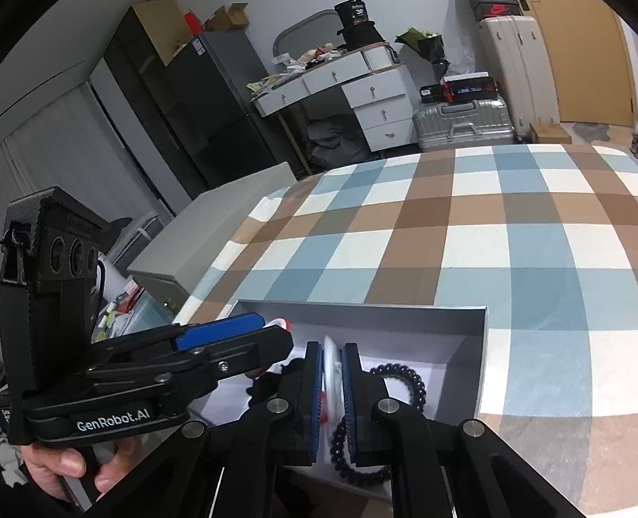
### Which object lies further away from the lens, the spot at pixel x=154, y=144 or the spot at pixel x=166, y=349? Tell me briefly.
Looks like the spot at pixel x=154, y=144.

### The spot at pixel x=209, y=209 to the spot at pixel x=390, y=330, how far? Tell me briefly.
About 56.1 centimeters, straight-line.

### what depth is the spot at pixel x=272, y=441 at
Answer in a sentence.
Its depth is about 6.4 centimeters.

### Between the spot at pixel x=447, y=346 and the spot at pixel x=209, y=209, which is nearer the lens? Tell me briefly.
The spot at pixel x=447, y=346, I think.

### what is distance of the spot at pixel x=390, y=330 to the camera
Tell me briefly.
15.8 centimeters or so.

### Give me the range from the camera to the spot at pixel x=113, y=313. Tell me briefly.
Depth: 79.7 centimeters.

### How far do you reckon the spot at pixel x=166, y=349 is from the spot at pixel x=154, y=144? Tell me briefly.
About 298.7 centimeters apart.

